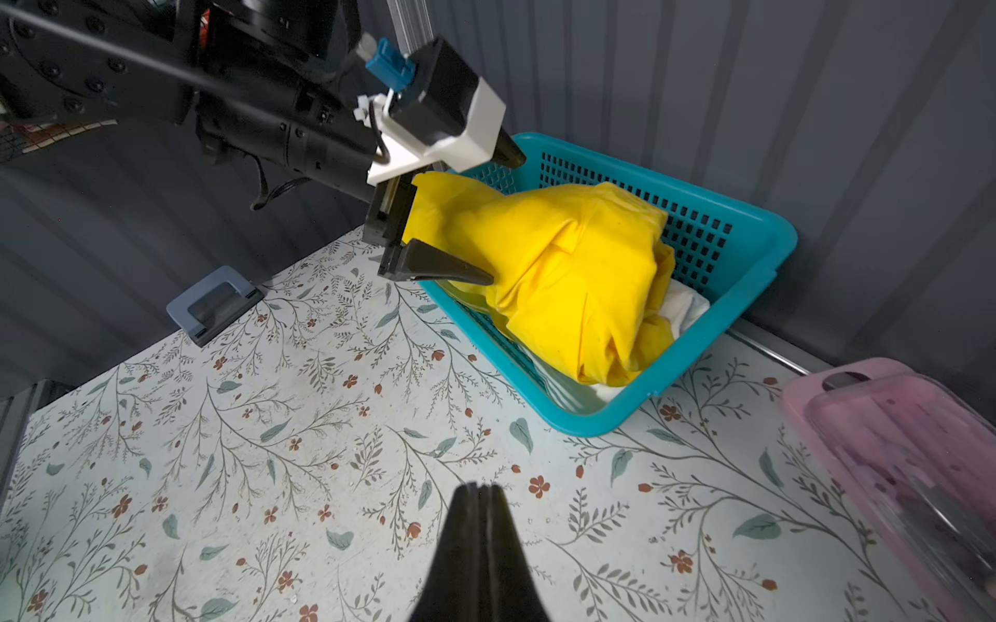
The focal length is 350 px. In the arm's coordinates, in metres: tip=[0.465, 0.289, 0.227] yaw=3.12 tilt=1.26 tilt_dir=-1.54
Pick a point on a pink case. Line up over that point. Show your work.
Pink case: at (889, 431)
Going straight down, the gripper lands at: (536, 615)
Gap right in the picture ~ 0.271 m
Gap up in the picture ~ 0.094 m
Picture right, in the arm's axes = (cos(yaw), sin(yaw)) = (cos(3.12), sin(3.12)) = (-1.000, 0.022)
Picture up, in the arm's axes = (-sin(yaw), cos(yaw)) = (-0.022, -1.000)
Move = gap right * picture right + gap up * picture up = 0.271 * (-1.000, 0.022) + 0.094 * (-0.022, -1.000) = (-0.273, -0.088) m
New position = tip + move = (0.465, 0.289) + (-0.273, -0.088) = (0.192, 0.201) m
Distance to move = sqrt((-0.273)**2 + (-0.088)**2) = 0.287 m
Lined up to begin with (within 0.02 m)? 0.287 >= 0.02, so no
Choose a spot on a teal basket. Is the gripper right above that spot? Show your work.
Teal basket: at (755, 226)
Going straight down, the gripper lands at: (536, 615)
Gap right in the picture ~ 0.211 m
Gap up in the picture ~ 0.221 m
Picture right, in the arm's axes = (cos(yaw), sin(yaw)) = (cos(3.12), sin(3.12)) = (-1.000, 0.022)
Picture up, in the arm's axes = (-sin(yaw), cos(yaw)) = (-0.022, -1.000)
Move = gap right * picture right + gap up * picture up = 0.211 * (-1.000, 0.022) + 0.221 * (-0.022, -1.000) = (-0.216, -0.216) m
New position = tip + move = (0.465, 0.289) + (-0.216, -0.216) = (0.249, 0.073) m
Distance to move = sqrt((-0.216)**2 + (-0.216)**2) = 0.305 m
Lined up (within 0.02 m)? 0.305 >= 0.02, so no
